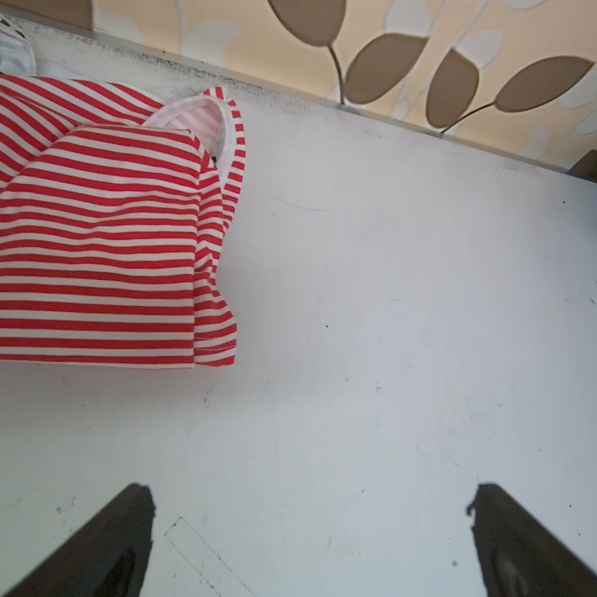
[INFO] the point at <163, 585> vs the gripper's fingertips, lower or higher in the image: Lower.
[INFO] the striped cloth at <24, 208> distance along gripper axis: 15.4 cm.
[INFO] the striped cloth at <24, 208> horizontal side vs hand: Left.
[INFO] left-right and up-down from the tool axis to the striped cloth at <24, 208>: Left by 17.3 cm / up by 4.2 cm.
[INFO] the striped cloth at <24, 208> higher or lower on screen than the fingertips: Higher.
